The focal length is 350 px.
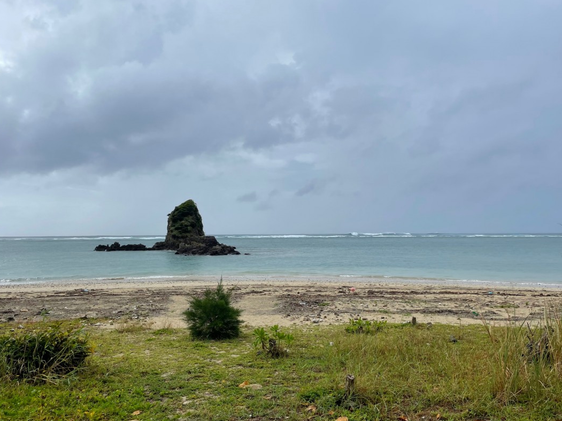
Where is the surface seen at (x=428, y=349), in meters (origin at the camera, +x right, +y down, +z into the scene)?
(2.98, 2.83, 6.95)

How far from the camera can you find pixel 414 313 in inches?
524

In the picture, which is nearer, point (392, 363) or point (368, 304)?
point (392, 363)

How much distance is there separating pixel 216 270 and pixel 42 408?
103 ft

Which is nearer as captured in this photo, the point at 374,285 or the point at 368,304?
the point at 368,304

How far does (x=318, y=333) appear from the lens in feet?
30.7

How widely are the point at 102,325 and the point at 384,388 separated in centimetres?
916

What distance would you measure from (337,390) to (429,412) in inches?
49.2

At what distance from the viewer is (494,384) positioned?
16.4 ft

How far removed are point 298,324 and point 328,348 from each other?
4080 mm

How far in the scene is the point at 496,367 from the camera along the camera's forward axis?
5.13 meters

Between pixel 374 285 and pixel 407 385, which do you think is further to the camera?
pixel 374 285

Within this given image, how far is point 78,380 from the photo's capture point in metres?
5.60

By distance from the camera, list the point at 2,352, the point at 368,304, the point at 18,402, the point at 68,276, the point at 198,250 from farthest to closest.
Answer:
1. the point at 198,250
2. the point at 68,276
3. the point at 368,304
4. the point at 2,352
5. the point at 18,402

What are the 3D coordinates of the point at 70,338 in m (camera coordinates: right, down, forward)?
(-3.84, 2.36, 6.30)

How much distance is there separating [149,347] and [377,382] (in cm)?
540

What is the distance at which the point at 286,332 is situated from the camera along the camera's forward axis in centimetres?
946

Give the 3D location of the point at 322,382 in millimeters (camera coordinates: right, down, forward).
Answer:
(649, 2720, 5425)

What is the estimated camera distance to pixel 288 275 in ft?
102

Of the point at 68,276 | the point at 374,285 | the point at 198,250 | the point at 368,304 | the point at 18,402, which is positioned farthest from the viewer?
the point at 198,250

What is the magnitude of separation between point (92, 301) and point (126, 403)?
13530mm

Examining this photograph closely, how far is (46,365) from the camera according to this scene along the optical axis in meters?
5.76

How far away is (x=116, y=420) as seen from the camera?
14.4 feet
